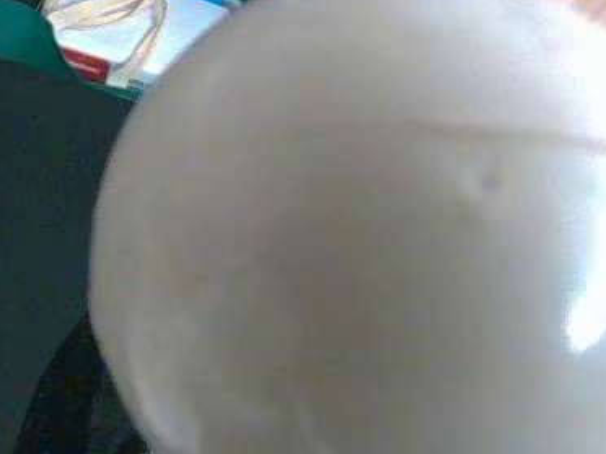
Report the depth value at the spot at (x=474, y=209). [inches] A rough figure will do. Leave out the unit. 3
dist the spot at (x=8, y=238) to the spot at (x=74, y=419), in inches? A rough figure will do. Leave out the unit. 14
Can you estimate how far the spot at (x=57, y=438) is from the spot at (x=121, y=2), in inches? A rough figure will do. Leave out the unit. 32
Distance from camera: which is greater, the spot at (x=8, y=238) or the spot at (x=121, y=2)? spot at (x=121, y=2)
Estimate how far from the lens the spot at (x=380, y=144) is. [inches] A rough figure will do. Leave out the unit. 3
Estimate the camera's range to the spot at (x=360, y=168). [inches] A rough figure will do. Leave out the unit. 3
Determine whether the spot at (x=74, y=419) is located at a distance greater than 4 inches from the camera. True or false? false
